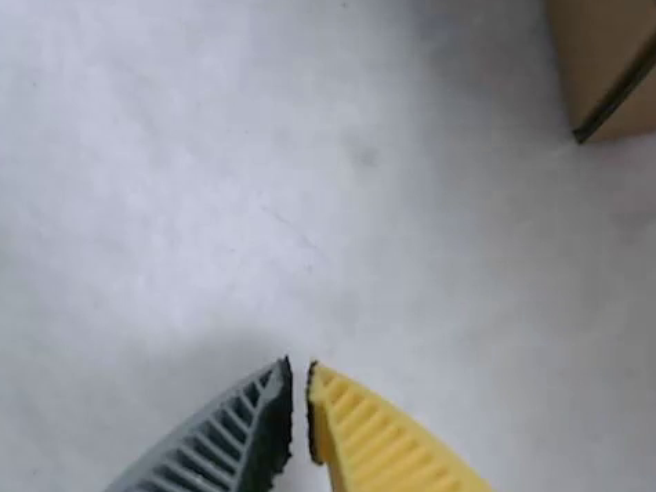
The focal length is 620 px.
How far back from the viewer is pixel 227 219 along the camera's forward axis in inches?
7.26

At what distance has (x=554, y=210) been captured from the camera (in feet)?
0.558

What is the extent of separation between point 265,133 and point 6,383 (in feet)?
0.351

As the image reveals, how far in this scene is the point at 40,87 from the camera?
0.205m

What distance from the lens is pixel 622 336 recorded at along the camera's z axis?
161 millimetres

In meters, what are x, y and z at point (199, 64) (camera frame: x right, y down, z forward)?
(-0.039, -0.055, 0.195)

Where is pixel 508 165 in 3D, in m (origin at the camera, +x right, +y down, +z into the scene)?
(0.050, -0.022, 0.174)

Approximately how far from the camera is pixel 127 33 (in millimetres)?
201

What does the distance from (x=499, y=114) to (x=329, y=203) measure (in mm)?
54

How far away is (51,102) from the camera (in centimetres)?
20.2

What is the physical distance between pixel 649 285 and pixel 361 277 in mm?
76

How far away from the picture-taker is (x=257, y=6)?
0.640 ft

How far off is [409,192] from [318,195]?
0.086 feet

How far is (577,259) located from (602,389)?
0.034m

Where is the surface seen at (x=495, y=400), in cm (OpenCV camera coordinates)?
(4.5, 4.1, 16.5)

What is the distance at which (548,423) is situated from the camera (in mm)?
159

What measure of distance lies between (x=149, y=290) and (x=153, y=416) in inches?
1.43

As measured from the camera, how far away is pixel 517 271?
0.168 meters
